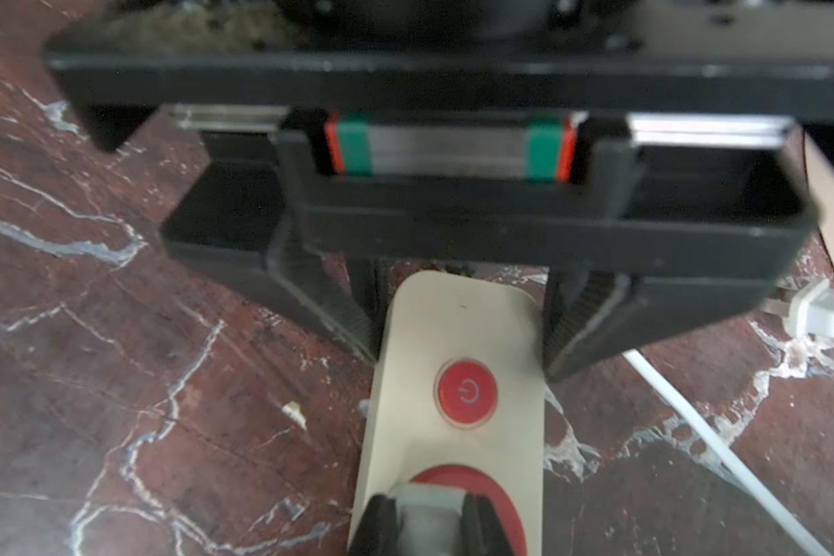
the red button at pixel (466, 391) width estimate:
17 mm
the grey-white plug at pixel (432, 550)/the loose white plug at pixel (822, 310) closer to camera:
The grey-white plug
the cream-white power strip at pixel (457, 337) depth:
127 mm
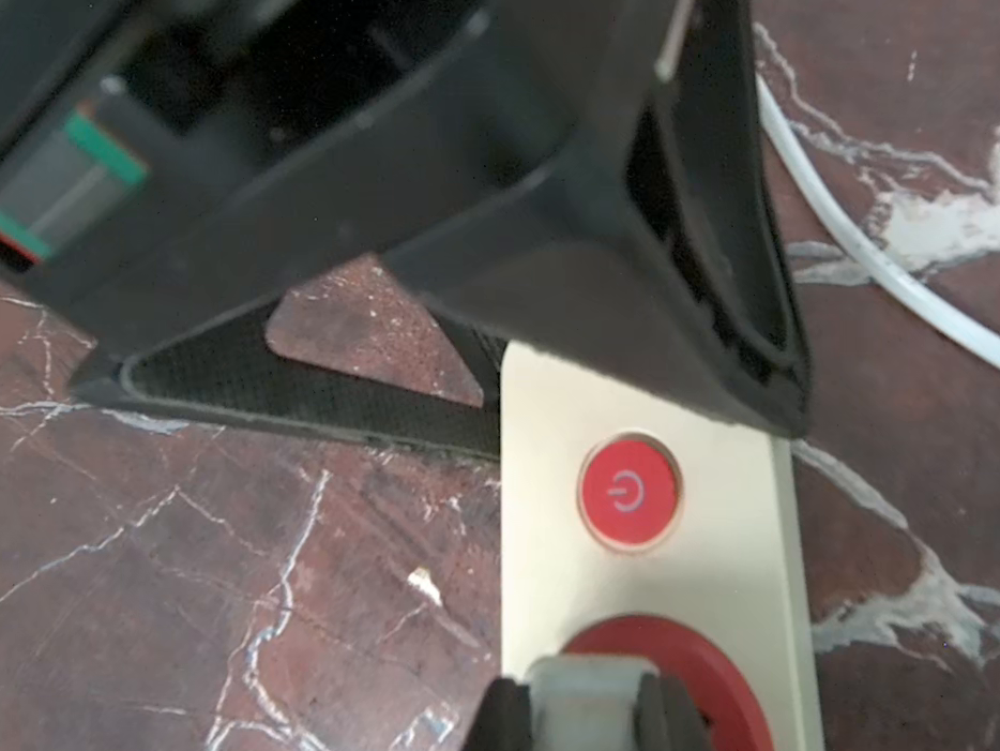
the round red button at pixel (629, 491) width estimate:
16 mm
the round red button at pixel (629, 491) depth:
114 mm
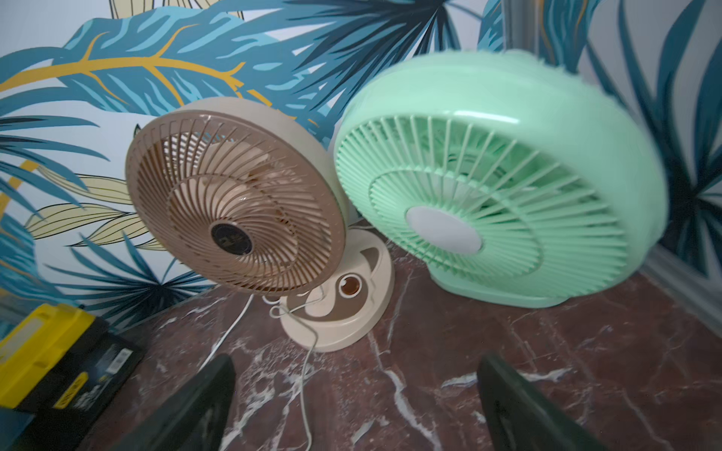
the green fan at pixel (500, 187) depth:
136 mm
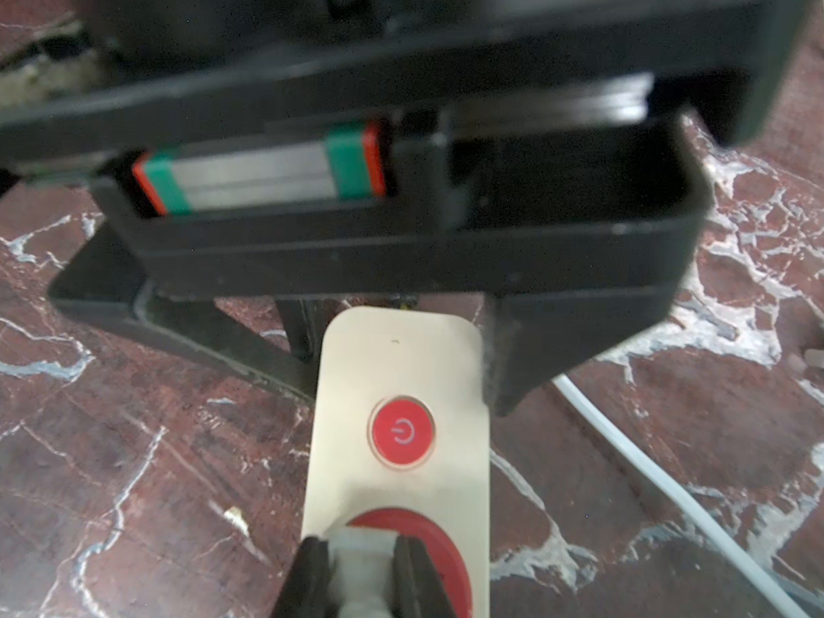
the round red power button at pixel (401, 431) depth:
115 mm
